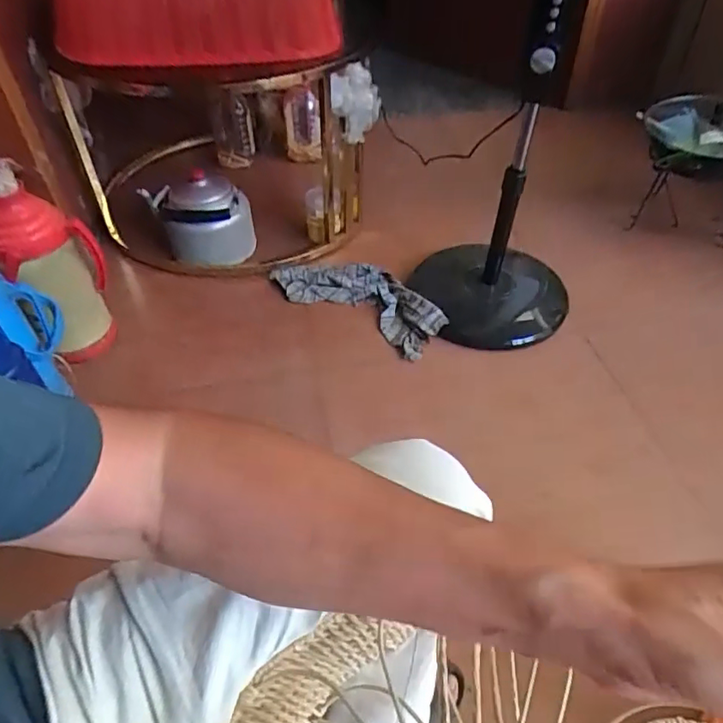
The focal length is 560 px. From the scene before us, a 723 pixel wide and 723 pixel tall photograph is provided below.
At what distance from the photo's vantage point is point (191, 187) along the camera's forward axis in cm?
124.8

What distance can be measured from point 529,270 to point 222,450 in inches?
45.24

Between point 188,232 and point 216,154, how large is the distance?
0.450 m

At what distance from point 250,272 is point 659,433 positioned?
3.116ft

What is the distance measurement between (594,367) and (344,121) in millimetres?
734

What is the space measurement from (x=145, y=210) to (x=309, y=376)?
0.577 metres

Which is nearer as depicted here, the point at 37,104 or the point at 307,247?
the point at 37,104

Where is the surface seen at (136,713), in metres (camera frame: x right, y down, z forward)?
(-0.150, 0.234, 0.373)

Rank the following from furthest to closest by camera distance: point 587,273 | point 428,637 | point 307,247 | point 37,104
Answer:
point 307,247, point 587,273, point 37,104, point 428,637

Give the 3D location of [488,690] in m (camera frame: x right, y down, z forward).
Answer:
(0.098, 0.254, 0.429)

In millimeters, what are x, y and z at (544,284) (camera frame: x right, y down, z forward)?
(425, -179, 1303)

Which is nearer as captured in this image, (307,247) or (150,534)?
(150,534)

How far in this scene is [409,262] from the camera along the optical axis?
159.2cm

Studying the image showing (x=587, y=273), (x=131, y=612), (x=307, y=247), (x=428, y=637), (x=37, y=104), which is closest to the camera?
(x=131, y=612)

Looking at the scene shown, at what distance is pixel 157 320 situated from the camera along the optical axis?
4.490 feet

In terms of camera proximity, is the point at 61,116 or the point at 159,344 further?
the point at 159,344

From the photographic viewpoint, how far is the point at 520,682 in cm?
34.1

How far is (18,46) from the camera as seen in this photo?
106.6 cm

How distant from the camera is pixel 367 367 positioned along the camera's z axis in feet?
3.994

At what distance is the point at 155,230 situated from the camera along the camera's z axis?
136.0 centimetres

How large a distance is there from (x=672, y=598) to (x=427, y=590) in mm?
106

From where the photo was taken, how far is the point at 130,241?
137.1 centimetres

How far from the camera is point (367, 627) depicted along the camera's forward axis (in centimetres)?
43.8
